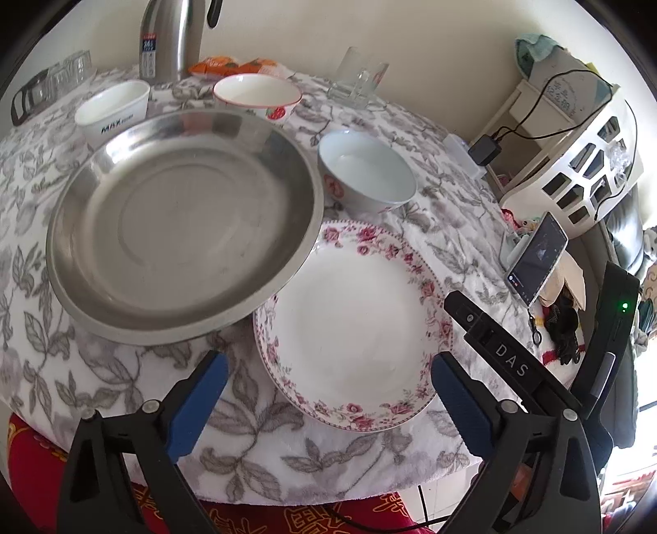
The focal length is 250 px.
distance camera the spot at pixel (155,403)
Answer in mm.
~64 mm
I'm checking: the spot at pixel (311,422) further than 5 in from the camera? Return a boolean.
true
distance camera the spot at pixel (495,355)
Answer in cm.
~11.4 cm
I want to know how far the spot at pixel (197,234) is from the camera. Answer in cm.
~17.6 cm
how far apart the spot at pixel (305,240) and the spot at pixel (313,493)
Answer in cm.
~19.1 cm
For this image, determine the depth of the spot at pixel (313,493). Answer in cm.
~14.5 cm
